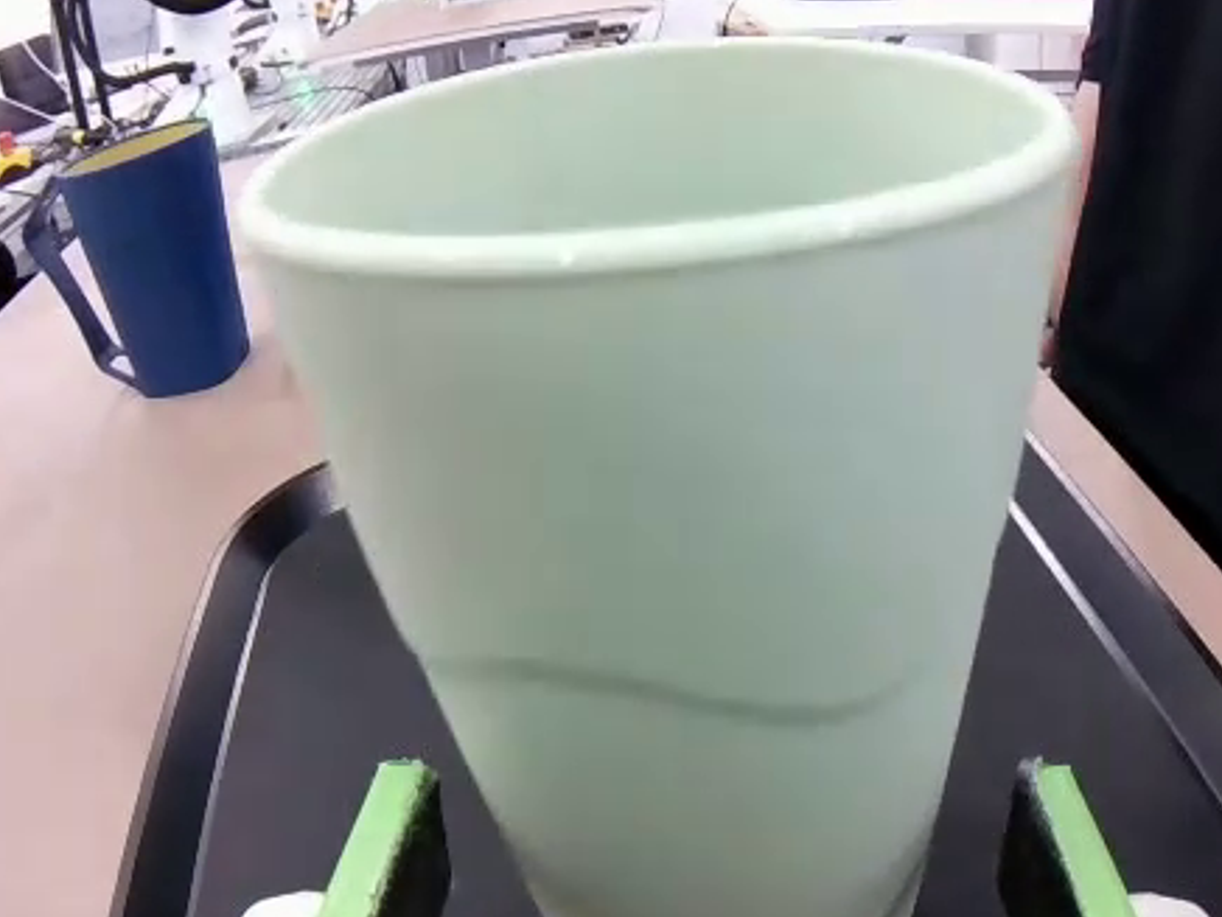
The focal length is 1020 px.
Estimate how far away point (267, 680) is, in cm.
26.7
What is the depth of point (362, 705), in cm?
25.8
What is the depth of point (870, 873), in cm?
13.2
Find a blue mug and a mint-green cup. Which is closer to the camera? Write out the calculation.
Blue mug: at (147, 200), depth ≈ 37.3 cm
Mint-green cup: at (662, 332), depth ≈ 7.3 cm
Comparison: 7.3 < 37.3
Answer: mint-green cup
